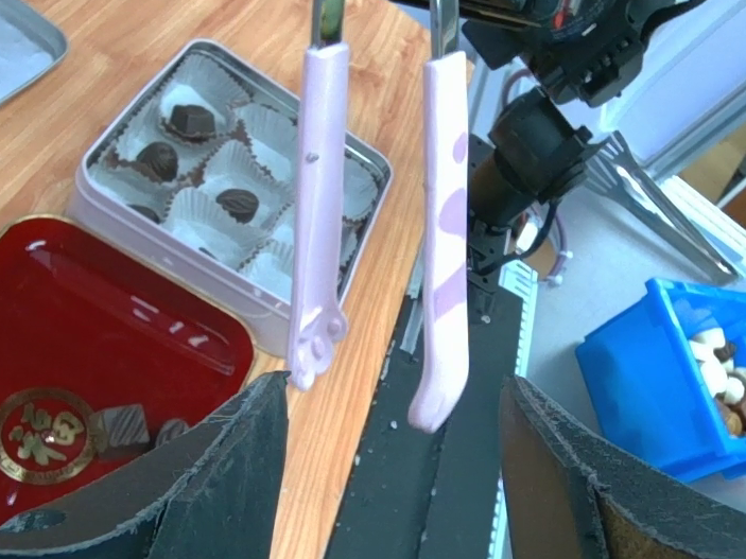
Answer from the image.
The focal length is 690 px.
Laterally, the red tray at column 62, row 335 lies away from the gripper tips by 0.196 m left.
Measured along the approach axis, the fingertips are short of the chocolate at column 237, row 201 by 0.296 m.
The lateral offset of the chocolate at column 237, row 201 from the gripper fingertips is 0.116 m left.
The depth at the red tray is 0.402 m.
